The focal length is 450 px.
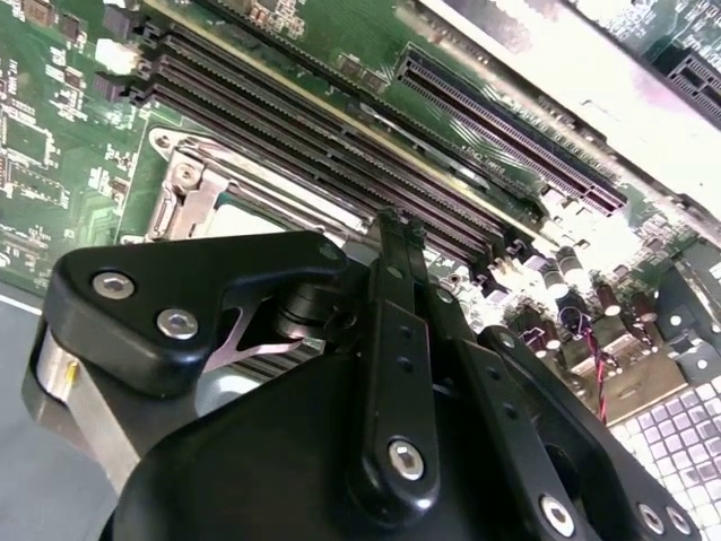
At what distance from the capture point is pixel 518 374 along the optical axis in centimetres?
10.7

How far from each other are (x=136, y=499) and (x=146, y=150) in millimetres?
142

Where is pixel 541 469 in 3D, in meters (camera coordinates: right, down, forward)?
(0.029, 0.032, 0.071)

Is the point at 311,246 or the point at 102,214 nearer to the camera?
the point at 311,246

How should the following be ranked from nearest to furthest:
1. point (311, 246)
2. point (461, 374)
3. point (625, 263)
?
point (461, 374) → point (311, 246) → point (625, 263)

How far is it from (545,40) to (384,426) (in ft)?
0.206

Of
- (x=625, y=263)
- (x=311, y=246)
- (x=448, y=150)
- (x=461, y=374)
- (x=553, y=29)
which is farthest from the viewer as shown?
(x=625, y=263)

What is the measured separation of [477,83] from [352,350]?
0.311 ft

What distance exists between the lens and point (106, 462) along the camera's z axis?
68 mm

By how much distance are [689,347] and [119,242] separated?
9.23 inches

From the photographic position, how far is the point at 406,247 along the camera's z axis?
0.461ft

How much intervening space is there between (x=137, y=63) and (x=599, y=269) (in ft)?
0.590

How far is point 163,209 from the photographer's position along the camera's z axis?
0.172m

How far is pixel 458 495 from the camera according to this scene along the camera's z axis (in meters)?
0.069

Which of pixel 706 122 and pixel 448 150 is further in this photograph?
pixel 448 150

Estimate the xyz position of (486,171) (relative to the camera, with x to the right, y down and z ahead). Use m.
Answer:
(0.044, -0.034, 0.155)

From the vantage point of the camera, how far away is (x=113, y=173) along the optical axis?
170mm

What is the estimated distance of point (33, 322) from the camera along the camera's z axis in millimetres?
213

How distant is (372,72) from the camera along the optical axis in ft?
0.454

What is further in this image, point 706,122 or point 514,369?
point 514,369

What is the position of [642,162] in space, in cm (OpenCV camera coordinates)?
(4.9, -1.9, 7.8)

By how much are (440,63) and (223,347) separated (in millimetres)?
103

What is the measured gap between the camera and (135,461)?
0.204 feet
